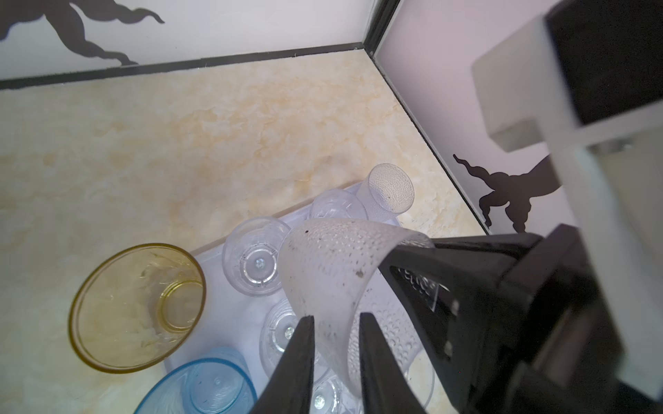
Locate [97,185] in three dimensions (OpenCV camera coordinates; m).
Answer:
(-0.321, -0.013, 0.312)

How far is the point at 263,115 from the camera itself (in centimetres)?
43.8

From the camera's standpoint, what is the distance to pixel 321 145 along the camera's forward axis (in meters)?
0.45

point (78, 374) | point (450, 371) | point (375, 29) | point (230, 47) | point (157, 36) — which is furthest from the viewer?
point (375, 29)

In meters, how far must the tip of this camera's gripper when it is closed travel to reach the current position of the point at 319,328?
0.006

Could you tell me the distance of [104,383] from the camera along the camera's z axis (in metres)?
0.25

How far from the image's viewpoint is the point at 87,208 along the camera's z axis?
11.77 inches

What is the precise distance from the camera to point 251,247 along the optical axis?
34.0 cm

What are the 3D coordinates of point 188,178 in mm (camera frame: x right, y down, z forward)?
(-224, -26, 352)

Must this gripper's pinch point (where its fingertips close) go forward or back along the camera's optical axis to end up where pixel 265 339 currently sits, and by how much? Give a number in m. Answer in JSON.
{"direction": "forward", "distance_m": 0.211}

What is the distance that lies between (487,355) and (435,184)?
18.40 inches

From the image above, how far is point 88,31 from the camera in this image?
0.35 m

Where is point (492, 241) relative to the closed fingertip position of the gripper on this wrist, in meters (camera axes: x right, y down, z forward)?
(0.074, -0.031, 0.014)

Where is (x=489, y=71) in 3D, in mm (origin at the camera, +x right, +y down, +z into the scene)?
(46, -35, 70)

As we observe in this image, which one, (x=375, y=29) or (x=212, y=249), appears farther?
(x=375, y=29)

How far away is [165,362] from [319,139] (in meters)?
0.38

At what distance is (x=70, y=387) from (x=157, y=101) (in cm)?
36.0

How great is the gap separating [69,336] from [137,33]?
438 mm

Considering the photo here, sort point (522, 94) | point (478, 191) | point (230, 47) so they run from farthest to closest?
point (478, 191) > point (230, 47) > point (522, 94)

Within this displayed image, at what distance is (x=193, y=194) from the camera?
1.136 feet

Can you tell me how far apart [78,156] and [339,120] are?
16.27 inches

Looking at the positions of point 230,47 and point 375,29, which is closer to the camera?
point 230,47

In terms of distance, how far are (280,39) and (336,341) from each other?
1.957ft

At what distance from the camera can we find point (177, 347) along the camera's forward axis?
16.9 centimetres

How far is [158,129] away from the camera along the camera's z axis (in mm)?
365

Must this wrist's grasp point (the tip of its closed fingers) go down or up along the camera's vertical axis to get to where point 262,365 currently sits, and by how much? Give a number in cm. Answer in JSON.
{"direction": "down", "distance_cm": 14.9}

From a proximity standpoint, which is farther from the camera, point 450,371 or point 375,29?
point 375,29
